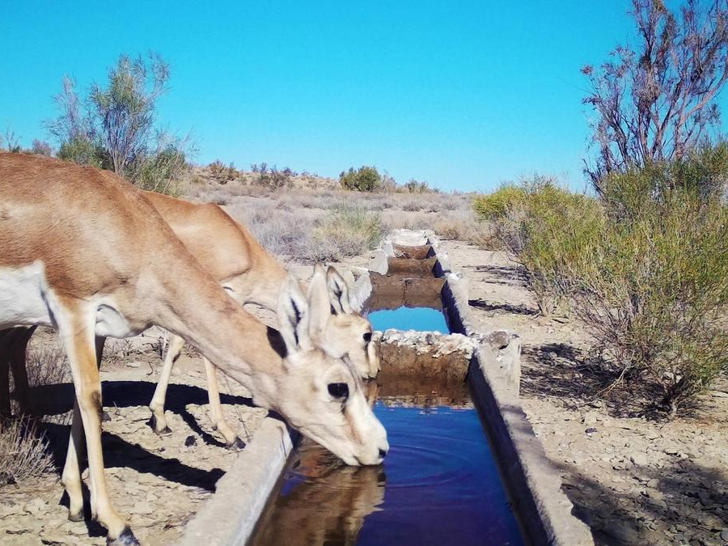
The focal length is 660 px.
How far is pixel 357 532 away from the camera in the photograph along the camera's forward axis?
401 centimetres

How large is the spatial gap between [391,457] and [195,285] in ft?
7.50

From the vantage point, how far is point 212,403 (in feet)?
17.9

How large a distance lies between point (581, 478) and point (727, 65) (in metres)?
16.0

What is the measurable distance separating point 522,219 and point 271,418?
11.6 meters

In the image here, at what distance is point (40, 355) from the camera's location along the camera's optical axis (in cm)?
666

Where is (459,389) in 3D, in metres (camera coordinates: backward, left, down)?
(-7.25, -1.05, 1.27)

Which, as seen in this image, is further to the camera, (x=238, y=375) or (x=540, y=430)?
(x=540, y=430)

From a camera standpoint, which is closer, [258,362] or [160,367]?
[258,362]

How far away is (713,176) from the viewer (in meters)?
11.8

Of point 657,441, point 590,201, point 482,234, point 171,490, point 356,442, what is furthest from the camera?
point 482,234

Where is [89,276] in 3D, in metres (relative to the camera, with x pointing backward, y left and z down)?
(-3.65, 1.51, 0.02)

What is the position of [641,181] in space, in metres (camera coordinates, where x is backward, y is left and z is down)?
(-11.80, -4.95, -1.63)

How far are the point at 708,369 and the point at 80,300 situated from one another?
524 centimetres

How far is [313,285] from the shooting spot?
3473 mm

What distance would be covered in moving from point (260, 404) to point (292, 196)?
142 feet

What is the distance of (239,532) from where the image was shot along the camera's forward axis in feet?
10.8

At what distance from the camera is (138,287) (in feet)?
12.4

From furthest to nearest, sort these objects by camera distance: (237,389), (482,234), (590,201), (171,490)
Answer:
(482,234)
(590,201)
(237,389)
(171,490)

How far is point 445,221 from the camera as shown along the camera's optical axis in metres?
34.7

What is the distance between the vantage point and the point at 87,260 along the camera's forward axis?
364 cm

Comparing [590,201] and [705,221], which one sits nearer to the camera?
[705,221]

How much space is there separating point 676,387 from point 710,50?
14.0 meters
